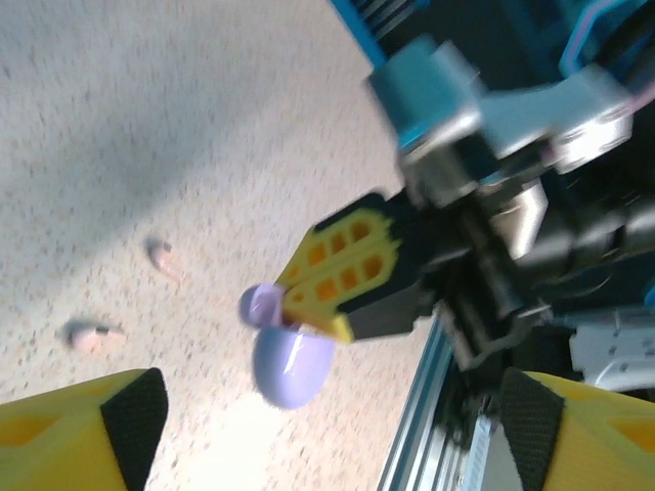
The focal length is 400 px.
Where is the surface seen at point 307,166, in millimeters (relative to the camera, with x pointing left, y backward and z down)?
(22, -437, -86)

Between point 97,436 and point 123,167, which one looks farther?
point 123,167

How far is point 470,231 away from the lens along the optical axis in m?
0.161

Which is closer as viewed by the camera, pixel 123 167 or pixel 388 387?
pixel 123 167

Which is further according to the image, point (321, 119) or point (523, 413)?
point (321, 119)

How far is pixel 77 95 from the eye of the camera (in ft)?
0.948

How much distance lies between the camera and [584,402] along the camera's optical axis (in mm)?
72

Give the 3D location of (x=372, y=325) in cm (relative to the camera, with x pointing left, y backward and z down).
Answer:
(-2.0, -18.0, 3.6)

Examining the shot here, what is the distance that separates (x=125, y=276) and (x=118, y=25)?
0.695ft

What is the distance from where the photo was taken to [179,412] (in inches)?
11.00

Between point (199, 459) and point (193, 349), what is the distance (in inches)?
3.02

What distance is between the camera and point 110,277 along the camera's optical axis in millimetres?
272

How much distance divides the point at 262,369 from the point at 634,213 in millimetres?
168

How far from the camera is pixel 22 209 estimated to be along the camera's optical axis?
24.8 centimetres

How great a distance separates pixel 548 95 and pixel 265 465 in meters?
0.317

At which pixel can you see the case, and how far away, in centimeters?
(292, 358), 15.2 centimeters

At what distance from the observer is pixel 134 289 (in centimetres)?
28.1

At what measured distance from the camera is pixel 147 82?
33.1 centimetres
